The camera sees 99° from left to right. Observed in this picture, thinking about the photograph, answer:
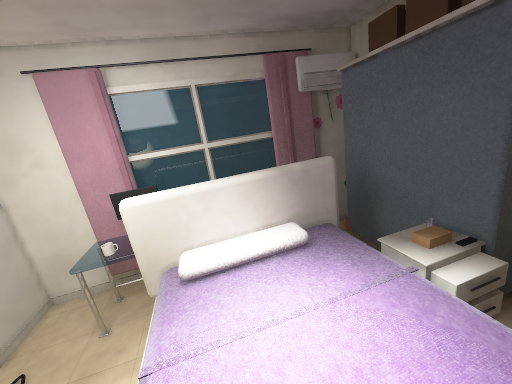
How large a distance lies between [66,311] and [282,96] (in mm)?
3503

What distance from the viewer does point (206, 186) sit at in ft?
5.88

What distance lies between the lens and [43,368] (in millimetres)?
1816

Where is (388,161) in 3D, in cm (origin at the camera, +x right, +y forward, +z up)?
(136.2, 226.5, 31.3)

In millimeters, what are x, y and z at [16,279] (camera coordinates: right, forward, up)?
(-2435, 2241, -890)

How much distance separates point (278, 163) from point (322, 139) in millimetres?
778

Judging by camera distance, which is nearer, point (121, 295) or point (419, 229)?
point (419, 229)

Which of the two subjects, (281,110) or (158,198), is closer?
(158,198)

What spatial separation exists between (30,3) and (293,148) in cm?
258.3

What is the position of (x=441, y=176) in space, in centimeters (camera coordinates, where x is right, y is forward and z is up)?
(151.8, 180.3, 12.7)

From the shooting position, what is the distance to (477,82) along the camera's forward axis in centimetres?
145.6

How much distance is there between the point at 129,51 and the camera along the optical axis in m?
2.28

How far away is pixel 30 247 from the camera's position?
2.42m

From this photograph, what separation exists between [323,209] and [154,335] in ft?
5.42

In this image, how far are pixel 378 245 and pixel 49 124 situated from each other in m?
3.85

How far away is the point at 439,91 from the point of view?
1680 mm

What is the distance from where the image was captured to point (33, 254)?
8.006 feet

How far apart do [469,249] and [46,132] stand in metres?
3.85

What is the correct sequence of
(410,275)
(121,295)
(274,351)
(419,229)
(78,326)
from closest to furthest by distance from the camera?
(274,351) → (410,275) → (419,229) → (78,326) → (121,295)

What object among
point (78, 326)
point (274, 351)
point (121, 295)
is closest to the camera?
point (274, 351)

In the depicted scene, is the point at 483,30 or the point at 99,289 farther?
the point at 99,289

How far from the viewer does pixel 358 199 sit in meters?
2.84

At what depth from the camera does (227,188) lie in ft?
6.01
